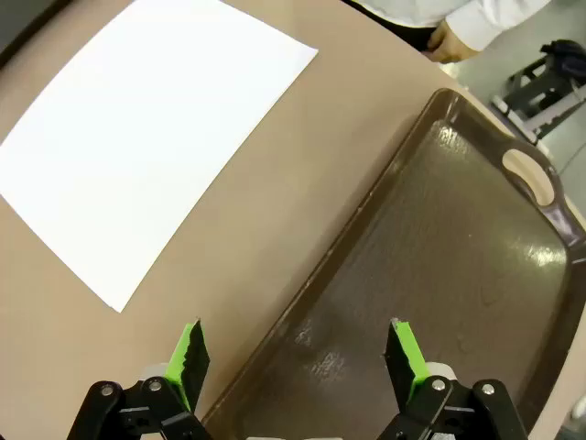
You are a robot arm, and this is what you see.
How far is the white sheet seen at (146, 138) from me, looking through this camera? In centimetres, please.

25.6 cm

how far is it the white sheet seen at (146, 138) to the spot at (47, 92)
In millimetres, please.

142 mm

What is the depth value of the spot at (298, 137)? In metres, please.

0.276 m

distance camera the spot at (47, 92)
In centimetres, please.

25.0 cm

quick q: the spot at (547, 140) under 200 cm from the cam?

Yes

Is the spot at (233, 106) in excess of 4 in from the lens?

Yes

